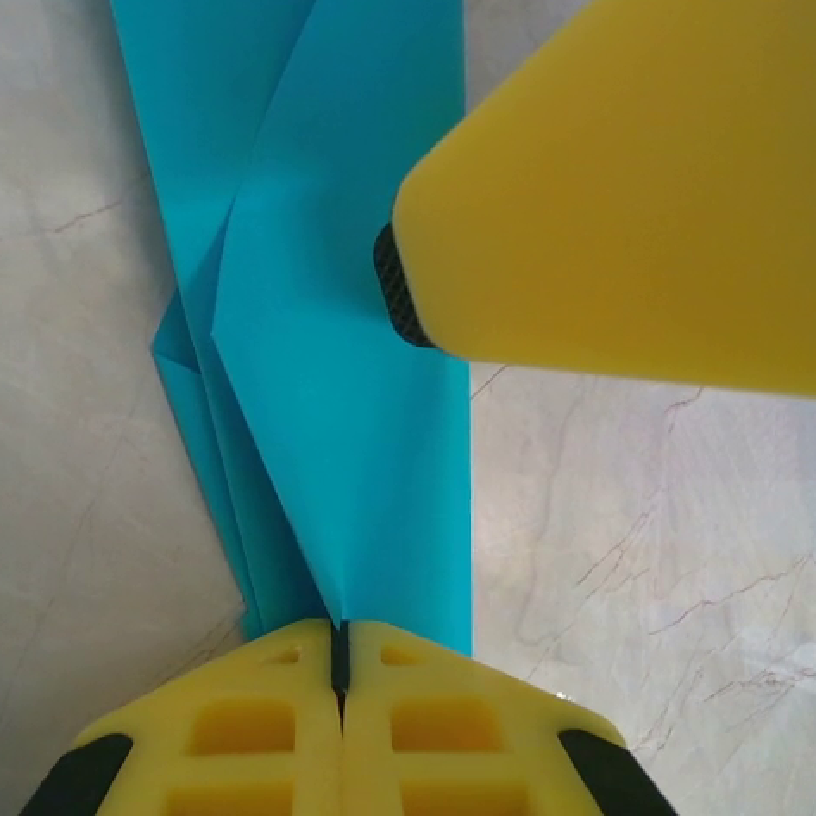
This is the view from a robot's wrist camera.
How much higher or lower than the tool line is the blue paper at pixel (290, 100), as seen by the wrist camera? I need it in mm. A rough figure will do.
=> 69mm up
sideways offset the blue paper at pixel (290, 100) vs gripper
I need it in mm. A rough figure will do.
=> 7mm to the left
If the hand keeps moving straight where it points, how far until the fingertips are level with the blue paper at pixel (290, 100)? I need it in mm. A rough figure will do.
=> 35mm
